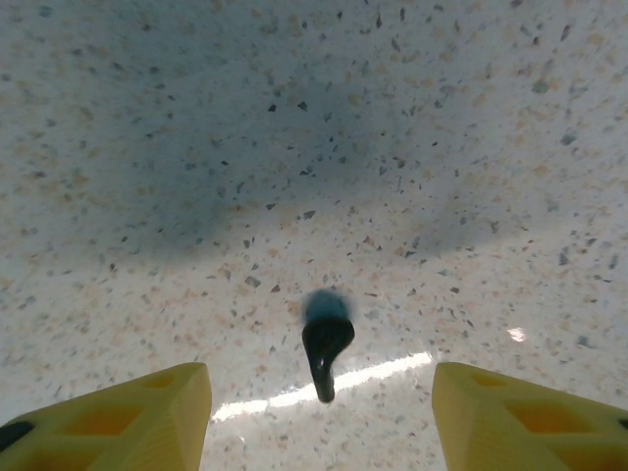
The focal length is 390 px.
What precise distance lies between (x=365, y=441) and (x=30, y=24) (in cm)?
16.6

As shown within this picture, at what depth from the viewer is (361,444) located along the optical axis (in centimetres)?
14.0

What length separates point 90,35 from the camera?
103mm

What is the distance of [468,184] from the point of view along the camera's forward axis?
0.113 meters

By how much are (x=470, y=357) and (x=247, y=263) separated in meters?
0.081

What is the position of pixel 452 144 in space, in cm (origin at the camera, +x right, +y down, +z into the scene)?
(4.0, -2.7, 11.0)

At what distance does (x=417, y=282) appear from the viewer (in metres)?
0.122

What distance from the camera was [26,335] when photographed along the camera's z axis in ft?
0.422

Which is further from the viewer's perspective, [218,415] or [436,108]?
[218,415]

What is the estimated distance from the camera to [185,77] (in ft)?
0.347

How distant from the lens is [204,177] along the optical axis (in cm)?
11.3

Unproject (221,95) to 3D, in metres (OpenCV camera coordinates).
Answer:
(-0.026, -0.040, 0.107)

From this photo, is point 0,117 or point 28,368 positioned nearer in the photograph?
point 0,117

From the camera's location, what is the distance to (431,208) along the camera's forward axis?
0.116m

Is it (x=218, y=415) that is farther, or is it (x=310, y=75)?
(x=218, y=415)

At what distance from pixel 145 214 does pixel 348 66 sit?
2.90 inches

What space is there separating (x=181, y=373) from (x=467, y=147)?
9.6 centimetres

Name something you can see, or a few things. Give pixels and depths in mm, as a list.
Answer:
- table [148,148]: 111 mm
- black earbud [326,341]: 117 mm
